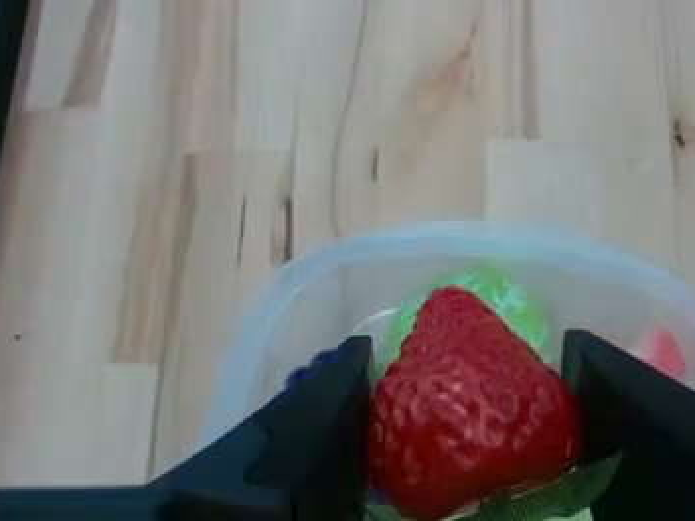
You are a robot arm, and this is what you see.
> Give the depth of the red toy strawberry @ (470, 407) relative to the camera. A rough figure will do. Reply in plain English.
Depth: 8 cm.
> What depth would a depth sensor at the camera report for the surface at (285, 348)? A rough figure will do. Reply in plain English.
Approximately 22 cm.
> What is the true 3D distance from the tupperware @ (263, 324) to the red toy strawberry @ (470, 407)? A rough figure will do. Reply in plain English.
They're about 14 cm apart.
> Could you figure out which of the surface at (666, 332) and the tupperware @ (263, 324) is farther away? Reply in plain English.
The tupperware @ (263, 324) is the farther one.
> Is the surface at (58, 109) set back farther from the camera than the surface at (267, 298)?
Yep
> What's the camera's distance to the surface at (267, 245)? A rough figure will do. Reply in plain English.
Roughly 27 cm from the viewpoint.
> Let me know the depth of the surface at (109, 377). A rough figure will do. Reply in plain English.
Approximately 27 cm.
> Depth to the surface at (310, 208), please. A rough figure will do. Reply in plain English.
Estimated at 27 cm.
